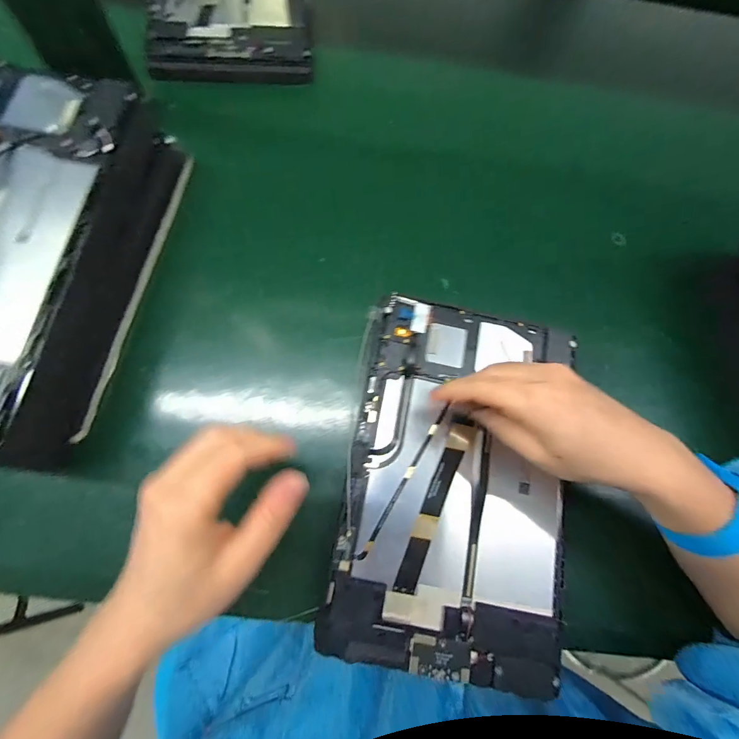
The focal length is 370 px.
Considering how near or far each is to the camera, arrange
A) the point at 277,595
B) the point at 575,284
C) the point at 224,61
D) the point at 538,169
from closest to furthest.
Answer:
the point at 277,595
the point at 224,61
the point at 575,284
the point at 538,169

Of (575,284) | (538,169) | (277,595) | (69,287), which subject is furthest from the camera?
(538,169)

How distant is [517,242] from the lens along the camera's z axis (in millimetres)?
557

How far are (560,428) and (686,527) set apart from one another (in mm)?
83

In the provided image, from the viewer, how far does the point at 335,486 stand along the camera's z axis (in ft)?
0.839

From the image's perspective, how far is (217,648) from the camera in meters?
0.354

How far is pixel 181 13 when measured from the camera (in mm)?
359

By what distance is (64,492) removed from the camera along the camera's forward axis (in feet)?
0.888

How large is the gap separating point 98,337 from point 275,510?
0.589 feet

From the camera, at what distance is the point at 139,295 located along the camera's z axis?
0.281 metres

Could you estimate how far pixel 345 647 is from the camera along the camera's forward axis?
0.219m

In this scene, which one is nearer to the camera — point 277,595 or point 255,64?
point 277,595

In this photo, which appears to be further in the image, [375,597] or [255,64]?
[255,64]

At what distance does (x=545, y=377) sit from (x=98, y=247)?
27.4 cm

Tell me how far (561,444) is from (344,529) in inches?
5.49

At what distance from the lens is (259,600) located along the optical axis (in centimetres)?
23.7

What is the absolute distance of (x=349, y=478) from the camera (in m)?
0.247

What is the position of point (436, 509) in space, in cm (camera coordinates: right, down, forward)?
(4.4, 9.3, 24.8)

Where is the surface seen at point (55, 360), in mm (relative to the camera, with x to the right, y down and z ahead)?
(-182, -5, 215)

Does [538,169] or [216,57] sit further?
[538,169]

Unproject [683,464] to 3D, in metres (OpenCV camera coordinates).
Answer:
(0.157, 0.047, 0.185)

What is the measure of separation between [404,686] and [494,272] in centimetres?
52.5

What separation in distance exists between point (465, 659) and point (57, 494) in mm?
297
